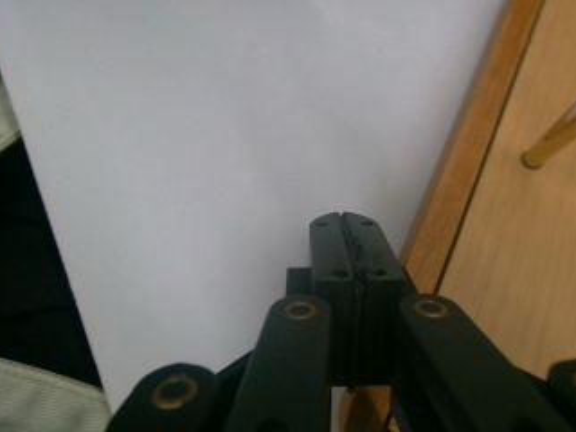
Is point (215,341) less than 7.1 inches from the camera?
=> yes
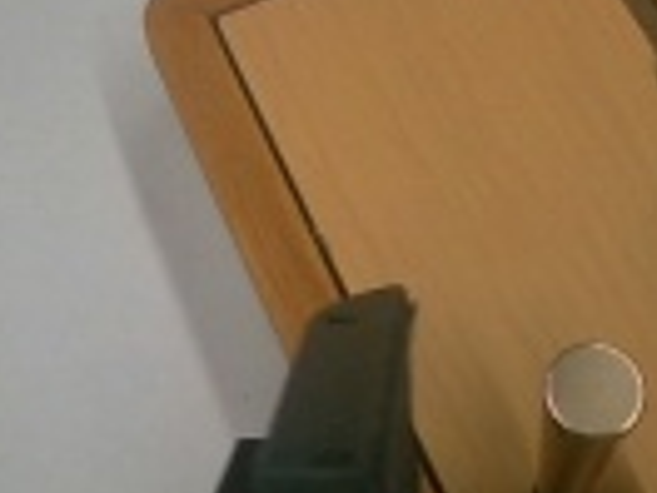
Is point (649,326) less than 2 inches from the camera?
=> no
